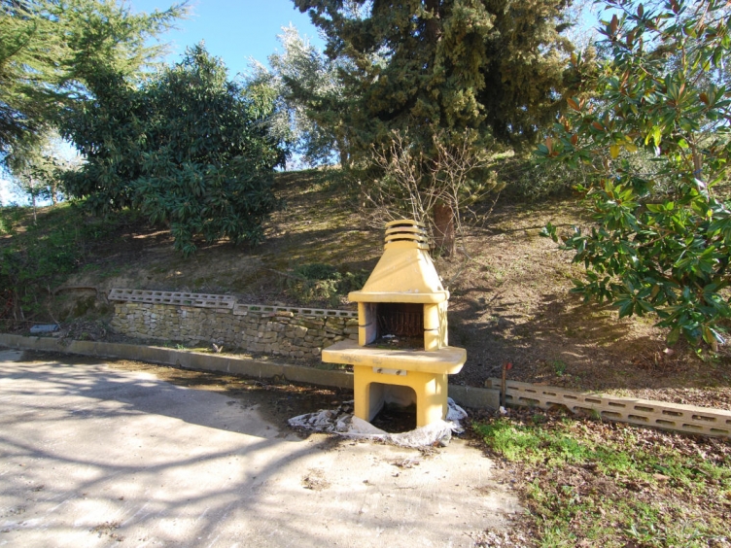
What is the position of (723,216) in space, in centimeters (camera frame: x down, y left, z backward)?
(-52, -324, -342)

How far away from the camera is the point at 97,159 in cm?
915

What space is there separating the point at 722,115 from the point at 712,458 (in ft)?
10.8

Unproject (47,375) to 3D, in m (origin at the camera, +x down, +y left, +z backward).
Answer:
(1.75, 5.50, -6.57)

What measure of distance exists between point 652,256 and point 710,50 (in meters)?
2.14

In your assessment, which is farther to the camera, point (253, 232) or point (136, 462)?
point (253, 232)

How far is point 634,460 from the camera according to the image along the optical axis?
142 inches

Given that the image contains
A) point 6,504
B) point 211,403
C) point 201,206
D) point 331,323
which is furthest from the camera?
point 201,206

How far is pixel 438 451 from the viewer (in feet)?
13.0

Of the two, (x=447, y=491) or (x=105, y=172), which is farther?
(x=105, y=172)

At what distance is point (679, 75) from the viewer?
12.3 ft

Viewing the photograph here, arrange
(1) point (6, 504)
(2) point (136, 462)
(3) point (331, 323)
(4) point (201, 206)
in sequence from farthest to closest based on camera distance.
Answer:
(4) point (201, 206) > (3) point (331, 323) > (2) point (136, 462) > (1) point (6, 504)

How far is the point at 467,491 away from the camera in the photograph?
3.25 metres

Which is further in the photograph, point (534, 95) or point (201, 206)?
point (201, 206)

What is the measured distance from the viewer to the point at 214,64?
985 centimetres

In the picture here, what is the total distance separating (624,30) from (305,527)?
605cm

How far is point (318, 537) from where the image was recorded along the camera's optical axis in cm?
269

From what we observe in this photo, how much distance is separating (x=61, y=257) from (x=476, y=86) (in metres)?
10.7

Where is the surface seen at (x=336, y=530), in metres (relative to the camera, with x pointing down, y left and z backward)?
(1.87, 0.21, -2.78)

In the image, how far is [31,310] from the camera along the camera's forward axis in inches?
373

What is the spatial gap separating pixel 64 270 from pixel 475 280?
1011cm

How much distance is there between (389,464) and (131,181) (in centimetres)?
897

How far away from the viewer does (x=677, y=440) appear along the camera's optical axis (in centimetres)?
387
